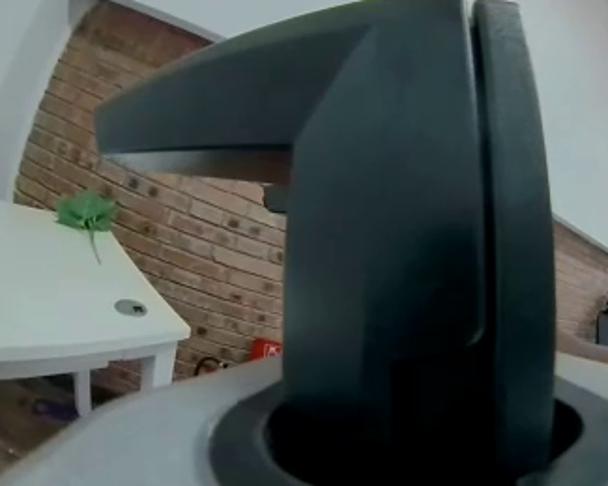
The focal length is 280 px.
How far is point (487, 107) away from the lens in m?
0.05

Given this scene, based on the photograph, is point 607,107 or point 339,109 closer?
point 339,109

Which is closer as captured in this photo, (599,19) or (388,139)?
(388,139)

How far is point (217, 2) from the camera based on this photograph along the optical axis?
734 mm

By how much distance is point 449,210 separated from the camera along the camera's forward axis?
2.11 inches

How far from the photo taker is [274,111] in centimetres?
8.0

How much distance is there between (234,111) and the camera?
0.09m

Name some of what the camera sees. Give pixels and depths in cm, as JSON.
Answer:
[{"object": "thick black slab", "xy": [397, 249], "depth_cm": 5.9}]

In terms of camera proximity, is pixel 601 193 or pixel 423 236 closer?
pixel 423 236

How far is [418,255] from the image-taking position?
0.06m

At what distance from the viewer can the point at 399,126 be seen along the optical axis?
0.06 meters

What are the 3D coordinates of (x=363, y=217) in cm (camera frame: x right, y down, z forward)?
(1.3, -0.6, 6.3)

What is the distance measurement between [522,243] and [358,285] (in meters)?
0.04

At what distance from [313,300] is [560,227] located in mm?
1715

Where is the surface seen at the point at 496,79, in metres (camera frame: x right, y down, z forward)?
(0.045, -0.041, 0.051)

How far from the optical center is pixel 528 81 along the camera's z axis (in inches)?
1.84

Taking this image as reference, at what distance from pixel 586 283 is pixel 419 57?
2.12 m

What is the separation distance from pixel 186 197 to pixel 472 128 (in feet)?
3.40
